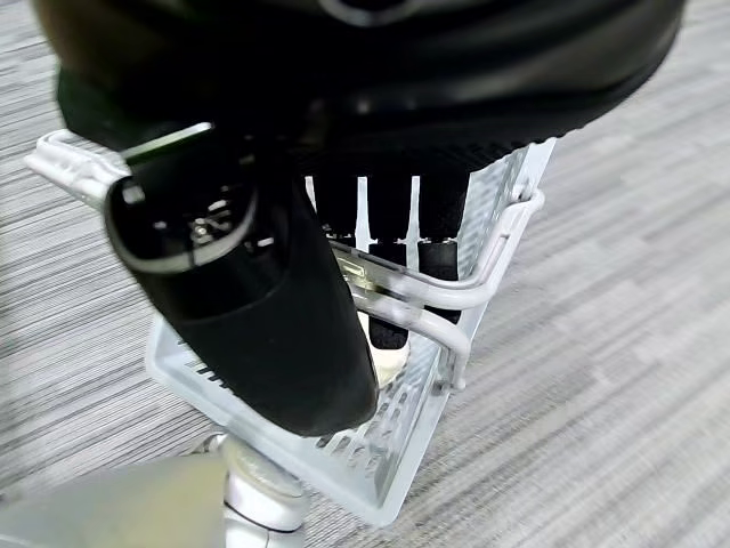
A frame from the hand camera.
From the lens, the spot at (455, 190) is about 9.4 centimetres away.
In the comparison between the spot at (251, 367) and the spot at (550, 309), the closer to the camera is the spot at (251, 367).
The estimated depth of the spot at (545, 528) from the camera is 54.9 centimetres.
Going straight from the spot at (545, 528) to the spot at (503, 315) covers 35.8 centimetres.
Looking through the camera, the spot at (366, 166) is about 6.9 centimetres away.
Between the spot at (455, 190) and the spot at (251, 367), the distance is 6.8 centimetres.
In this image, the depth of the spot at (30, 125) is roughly 83.4 centimetres.
